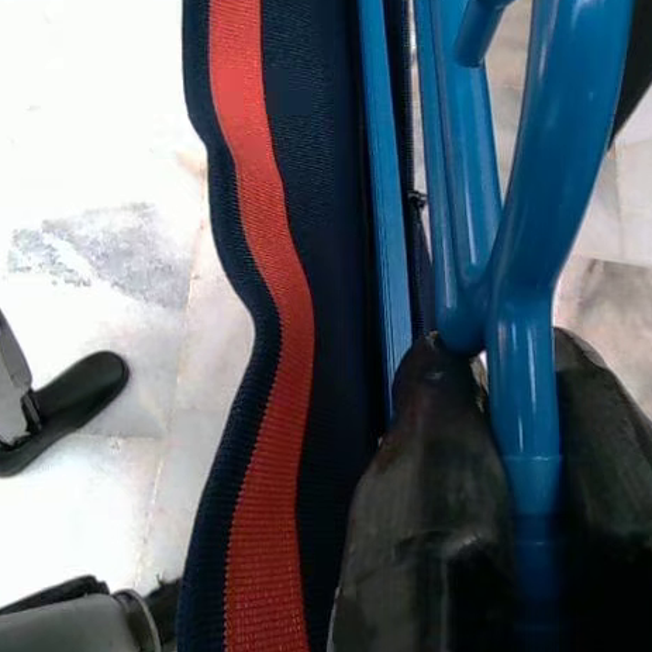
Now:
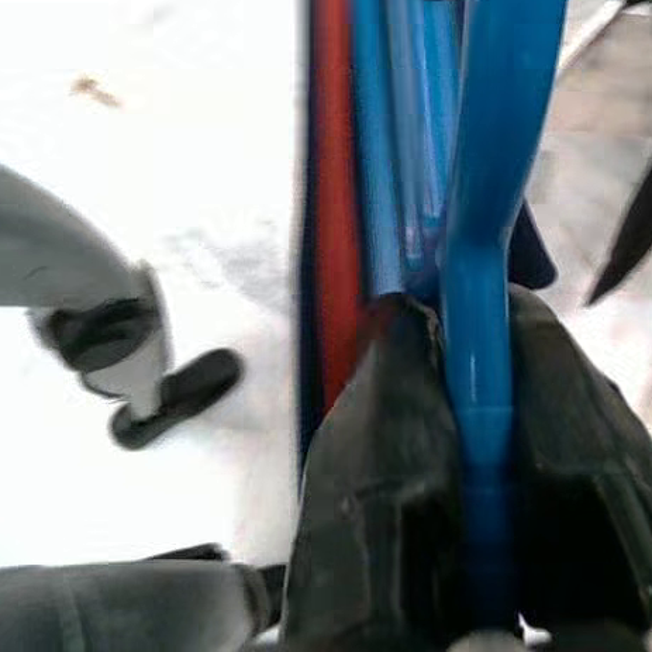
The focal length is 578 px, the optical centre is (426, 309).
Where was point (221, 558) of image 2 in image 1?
[100, 594]
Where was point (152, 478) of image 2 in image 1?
[33, 505]
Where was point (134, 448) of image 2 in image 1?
[7, 476]
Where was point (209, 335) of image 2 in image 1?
[81, 339]
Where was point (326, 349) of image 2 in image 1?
on the gripper
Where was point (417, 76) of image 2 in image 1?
moved
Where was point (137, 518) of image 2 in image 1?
[19, 554]
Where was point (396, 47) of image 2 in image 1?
moved
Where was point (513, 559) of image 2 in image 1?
on the gripper
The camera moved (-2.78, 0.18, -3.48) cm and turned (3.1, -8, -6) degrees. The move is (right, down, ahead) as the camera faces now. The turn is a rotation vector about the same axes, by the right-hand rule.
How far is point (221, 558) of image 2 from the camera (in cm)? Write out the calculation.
Same point in image 1: (100, 594)
Lens distortion: small
With the camera's turn undone = (100, 594) rotated by (-3.1, 8, 6) degrees = (165, 582)
Parallax in x = 165 - 221 = -56 px
Pixels from centre = 165 - 426 = -261 px
Depth = (focal length · move right - pixels from centre · move ahead) / parallax = (578 · (-2.78) - (-261) · (-3.48)) / (-56) = (-1606.84 - 908.28) / (-56) = -2515.12 / (-56) = 44.9 cm
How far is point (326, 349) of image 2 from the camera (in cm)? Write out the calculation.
Same point in image 1: it moves with the camera, so can't triangulate
Estimated depth ≈ 10.5 cm
